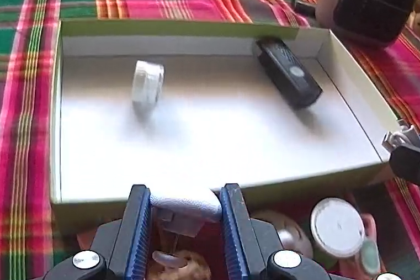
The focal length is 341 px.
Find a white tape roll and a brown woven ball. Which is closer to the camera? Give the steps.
White tape roll: at (147, 82), depth ≈ 21.8 cm
Brown woven ball: at (180, 278), depth ≈ 13.6 cm
Compare the depths: 13.6 < 21.8
Closer: brown woven ball
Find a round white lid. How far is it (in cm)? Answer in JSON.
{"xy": [339, 226], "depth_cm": 16.0}
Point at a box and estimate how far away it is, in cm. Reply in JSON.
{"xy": [348, 75], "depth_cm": 27.5}
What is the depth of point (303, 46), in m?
0.299
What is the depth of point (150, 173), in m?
0.198
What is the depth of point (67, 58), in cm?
25.2
